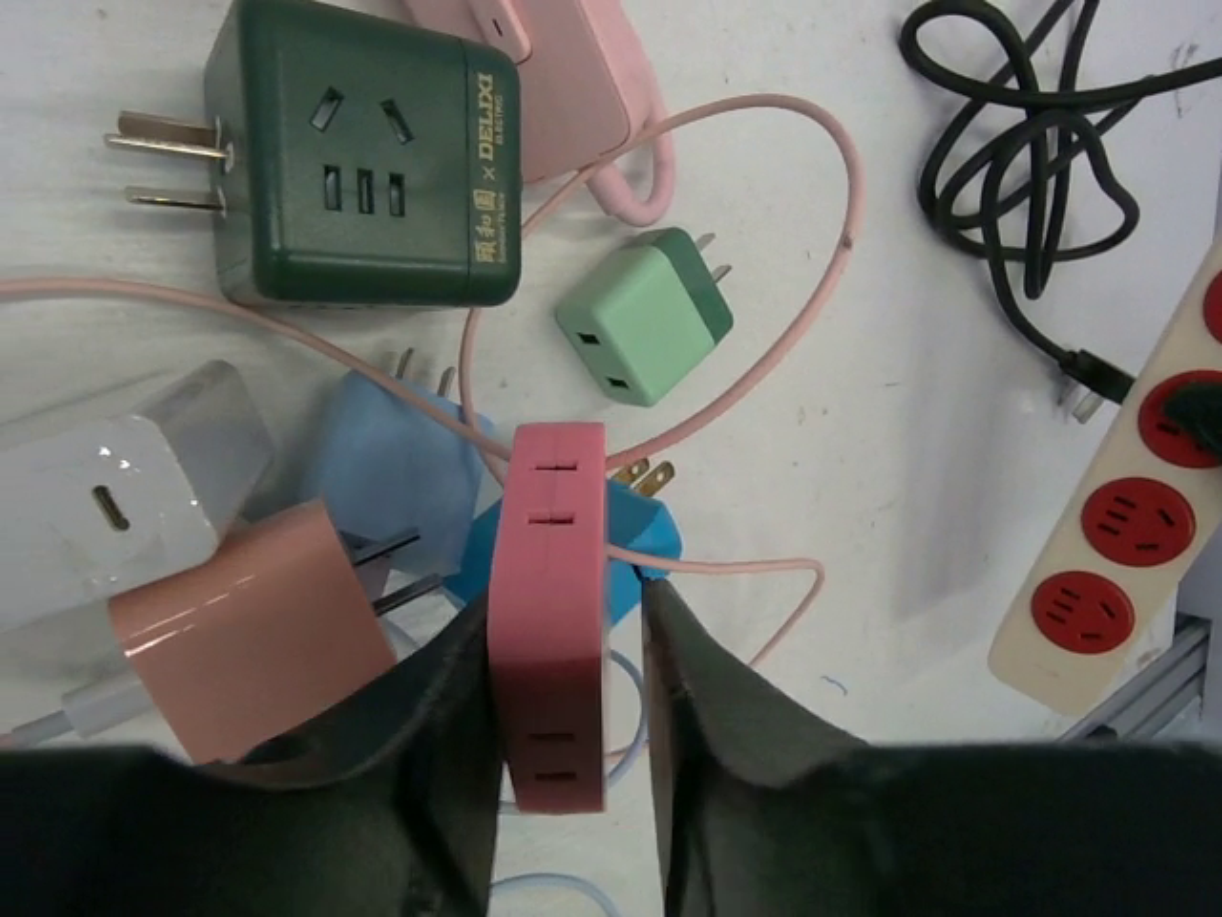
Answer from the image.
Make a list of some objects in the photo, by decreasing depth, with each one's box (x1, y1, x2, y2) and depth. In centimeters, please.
1. black USB cable: [899, 0, 1222, 420], 37.2 cm
2. beige red power strip: [989, 239, 1222, 714], 28.3 cm
3. light green charger: [556, 227, 733, 407], 23.1 cm
4. bright blue charger: [443, 481, 682, 627], 19.4 cm
5. pink power strip: [405, 0, 676, 227], 18.1 cm
6. bright blue charger: [300, 373, 483, 575], 17.3 cm
7. dark green power adapter: [107, 0, 521, 306], 14.4 cm
8. white charger: [0, 361, 273, 630], 12.0 cm
9. pink power strip: [487, 422, 607, 814], 10.4 cm

